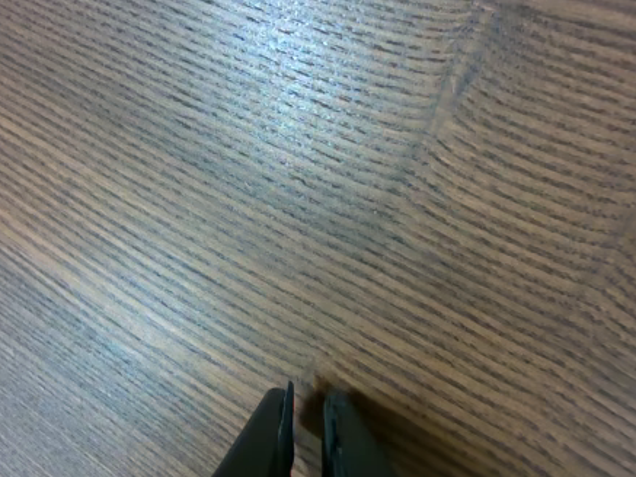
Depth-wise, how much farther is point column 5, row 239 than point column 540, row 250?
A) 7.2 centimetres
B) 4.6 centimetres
B)
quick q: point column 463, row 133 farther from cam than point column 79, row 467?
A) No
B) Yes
A)
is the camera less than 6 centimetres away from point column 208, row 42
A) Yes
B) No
B)
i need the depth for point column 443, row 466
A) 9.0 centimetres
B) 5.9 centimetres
A)
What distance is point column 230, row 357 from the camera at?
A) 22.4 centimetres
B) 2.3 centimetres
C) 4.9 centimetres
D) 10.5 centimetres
D)
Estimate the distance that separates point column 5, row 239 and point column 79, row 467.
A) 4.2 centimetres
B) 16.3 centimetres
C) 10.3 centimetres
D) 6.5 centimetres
D)
